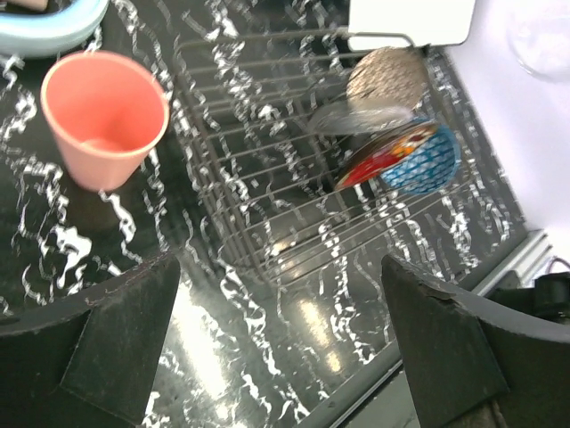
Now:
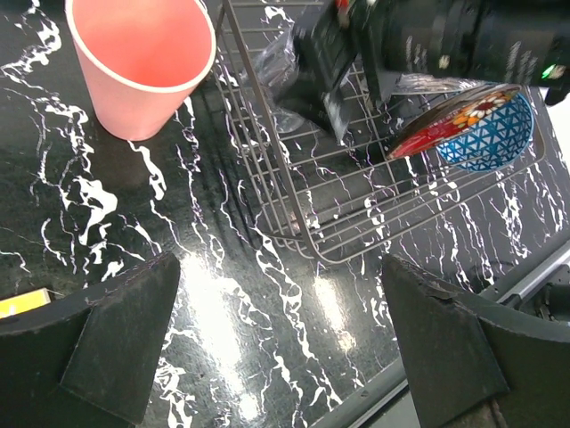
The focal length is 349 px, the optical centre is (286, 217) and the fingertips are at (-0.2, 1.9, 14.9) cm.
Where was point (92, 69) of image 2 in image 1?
[63, 142]
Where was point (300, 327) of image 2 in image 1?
[265, 347]
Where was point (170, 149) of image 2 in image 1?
[138, 195]
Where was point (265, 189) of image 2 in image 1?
[227, 224]
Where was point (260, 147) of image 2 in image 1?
[222, 186]
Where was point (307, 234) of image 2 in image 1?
[267, 261]
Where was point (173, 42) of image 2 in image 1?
[132, 110]
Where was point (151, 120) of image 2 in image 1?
[119, 172]
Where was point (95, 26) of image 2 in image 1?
[64, 103]
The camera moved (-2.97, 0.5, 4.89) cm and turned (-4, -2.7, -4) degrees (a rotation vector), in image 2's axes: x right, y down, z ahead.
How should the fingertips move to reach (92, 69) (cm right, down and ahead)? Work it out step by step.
Same point in image 1: (63, 142)
Lens distortion: small
With the camera's turn undone = (63, 142) rotated by (4, 2.7, 4) degrees = (88, 104)
Disparity in y = 104 − 69 = 35 px
Pixels from centre = 104 − 217 = -113 px
Depth = (focal length × move down − pixels from centre × move ahead) / disparity = (349 × 0.5 − (-113) × 4.89) / 35 = (174.5 − (-552.57)) / 35 = 727.07 / 35 = 20.8 cm
Right of the camera ≈ -11.7 cm
Down from the camera ≈ -8.9 cm
From the fingertips = (right, down, depth) − fingertips = (-11.7, -8.9, 20.8) − (-0.2, 1.9, 14.9) = (-11.5, -10.8, 5.9) cm
Would the fingertips close on that exact spot? no
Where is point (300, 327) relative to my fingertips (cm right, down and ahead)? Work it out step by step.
Same point in image 1: (265, 347)
Lens distortion: small
With the camera's turn undone = (265, 347) rotated by (4, 2.7, 4) degrees = (274, 319)
Disparity in x = 274 − 300 = -26 px
Pixels from centre = 274 − 286 = -12 px
Depth = (focal length × move right − pixels from centre × move ahead) / disparity = (349 × (-2.97) − (-12) × 4.89) / (-26) = (-1036.53 − (-58.68)) / (-26) = -977.85 / (-26) = 37.6 cm
Right of the camera = (x − centre x) × depth / focal length = (300 − 286) × 37.6 / 349 = 1.5 cm
Down from the camera = (y − centre y) × depth / focal length = (327 − 217) × 37.6 / 349 = 11.9 cm
From the fingertips = (right, down, depth) − fingertips = (1.5, 11.9, 37.6) − (-0.2, 1.9, 14.9) = (1.7, 10.0, 22.7) cm
Would the fingertips close on that exact spot? no
